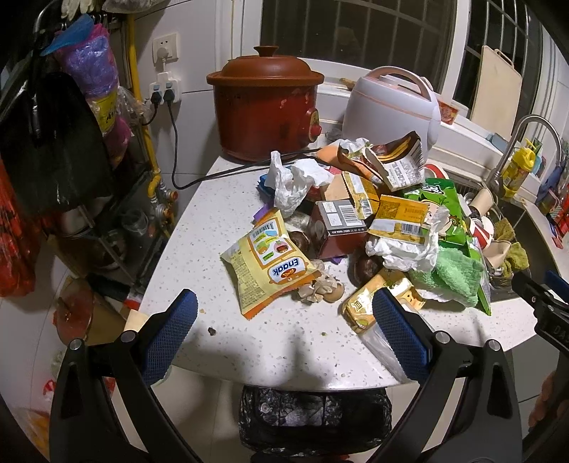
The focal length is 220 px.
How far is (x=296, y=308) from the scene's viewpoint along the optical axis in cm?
23.6

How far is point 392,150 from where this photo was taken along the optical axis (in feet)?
0.948

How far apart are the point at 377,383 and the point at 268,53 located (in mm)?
541

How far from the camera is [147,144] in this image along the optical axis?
56.3 cm

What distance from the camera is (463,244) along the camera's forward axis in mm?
219

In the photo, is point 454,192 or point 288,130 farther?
point 288,130

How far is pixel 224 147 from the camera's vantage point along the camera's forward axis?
0.417m

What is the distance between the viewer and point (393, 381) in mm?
175

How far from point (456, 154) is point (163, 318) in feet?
2.688

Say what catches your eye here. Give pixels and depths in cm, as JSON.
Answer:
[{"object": "black bag", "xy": [313, 417], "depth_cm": 65.3}, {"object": "yellow Enaak packet", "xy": [270, 264], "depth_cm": 21.4}, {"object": "brown carton", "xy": [338, 221], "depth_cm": 24.0}, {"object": "white speckled counter", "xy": [221, 221], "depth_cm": 32.0}, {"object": "brown clay pot", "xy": [267, 107], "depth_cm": 32.8}]

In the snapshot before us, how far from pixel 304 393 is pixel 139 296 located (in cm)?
87.1

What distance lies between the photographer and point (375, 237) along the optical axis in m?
0.239

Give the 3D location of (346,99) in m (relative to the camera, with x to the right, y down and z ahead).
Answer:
(0.160, -0.352, 0.491)

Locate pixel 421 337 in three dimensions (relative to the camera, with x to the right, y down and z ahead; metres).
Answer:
(0.052, 0.041, 0.065)

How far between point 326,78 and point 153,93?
508mm

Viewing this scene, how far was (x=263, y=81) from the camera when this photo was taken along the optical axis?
284 mm

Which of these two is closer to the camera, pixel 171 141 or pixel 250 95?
pixel 250 95
